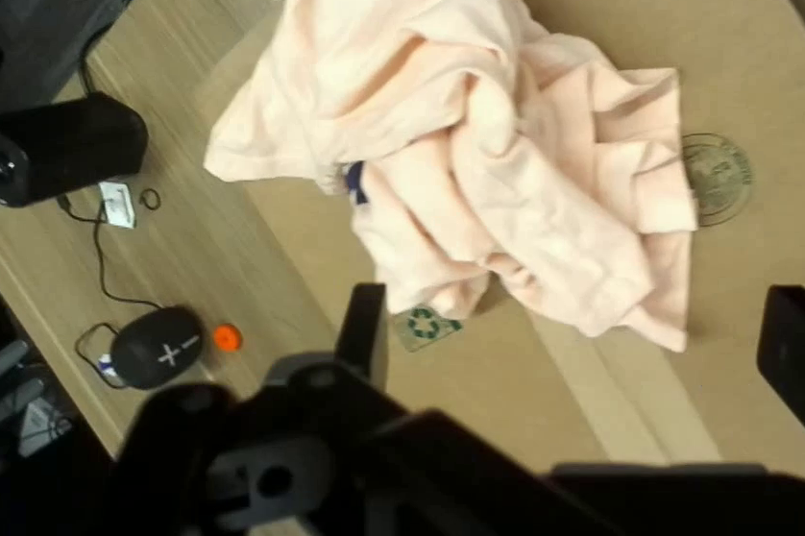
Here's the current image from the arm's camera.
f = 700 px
Q1. Camera distance of the peach fabric? I need it in inches. Digits only.
A1. 13.0

Q2. Camera distance of the round stamp at column 716, row 161? I need it in inches. Digits only.
A2. 14.5

Q3. Camera distance of the orange disc? I need it in inches. Digits only.
A3. 38.2

Q4. Camera distance of the small black speaker at column 59, row 147? I need it in inches. Digits only.
A4. 32.8

Q5. Could you tell me how long the round stamp at column 716, row 161 is in the real world? I need it in inches. Digits only.
A5. 1.8

